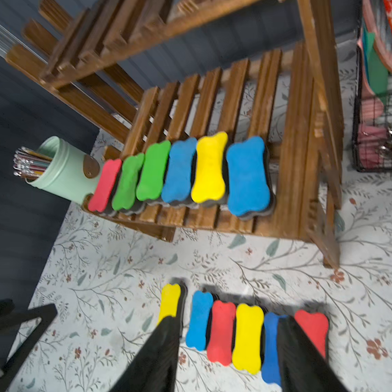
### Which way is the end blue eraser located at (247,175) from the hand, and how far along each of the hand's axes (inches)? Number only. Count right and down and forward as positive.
0.6, -0.4, 5.2

